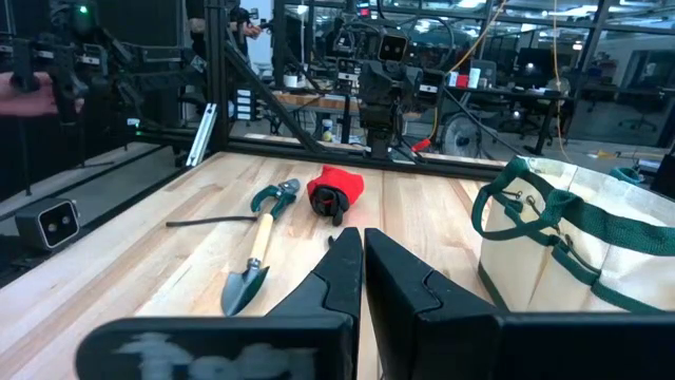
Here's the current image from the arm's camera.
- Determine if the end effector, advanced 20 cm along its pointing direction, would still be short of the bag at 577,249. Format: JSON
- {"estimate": false}
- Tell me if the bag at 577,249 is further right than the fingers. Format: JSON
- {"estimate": true}
